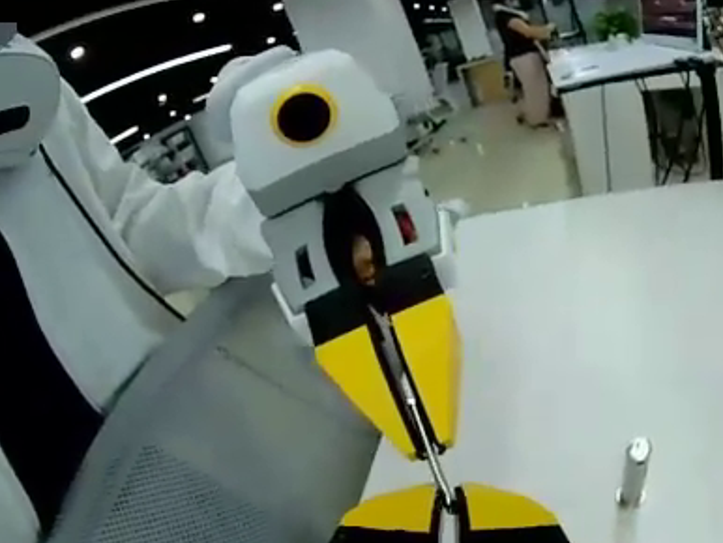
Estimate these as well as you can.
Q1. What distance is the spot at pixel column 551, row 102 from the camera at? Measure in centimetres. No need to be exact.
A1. 336 cm

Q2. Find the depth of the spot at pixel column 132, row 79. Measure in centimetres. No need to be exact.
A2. 405 cm

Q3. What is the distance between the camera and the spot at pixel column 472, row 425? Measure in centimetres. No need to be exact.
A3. 28 cm

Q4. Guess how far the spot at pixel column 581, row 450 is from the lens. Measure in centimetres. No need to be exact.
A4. 21 cm

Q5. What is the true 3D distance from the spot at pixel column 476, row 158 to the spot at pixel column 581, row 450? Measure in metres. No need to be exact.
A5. 3.61 m

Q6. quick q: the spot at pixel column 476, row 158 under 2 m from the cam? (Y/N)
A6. N

